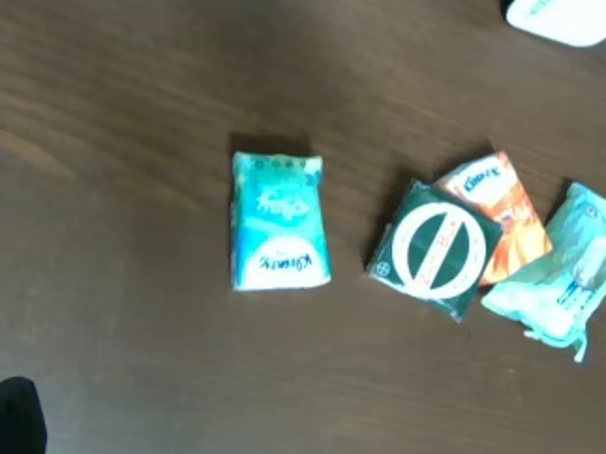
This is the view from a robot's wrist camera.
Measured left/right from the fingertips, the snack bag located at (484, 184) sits 9.6 cm right.
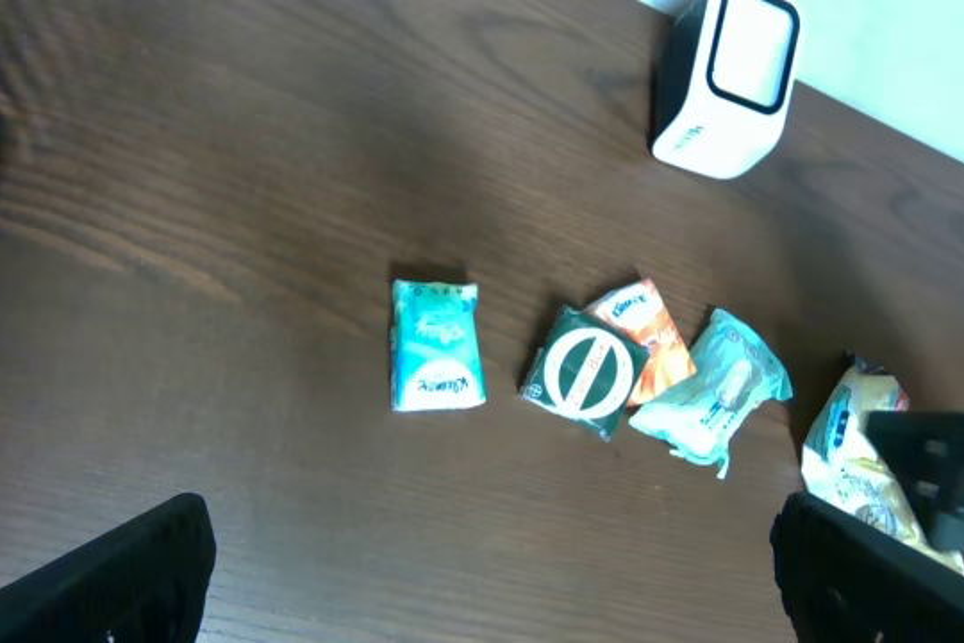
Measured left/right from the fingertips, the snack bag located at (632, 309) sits 9.6 cm right.
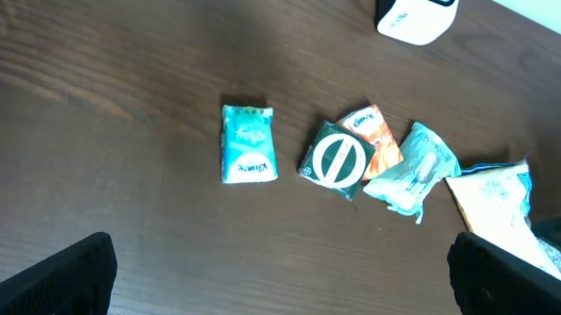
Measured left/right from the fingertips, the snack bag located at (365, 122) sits 9.6 cm right.
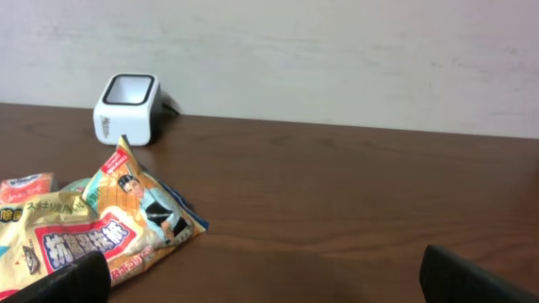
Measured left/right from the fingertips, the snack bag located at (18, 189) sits 27.1 cm left.
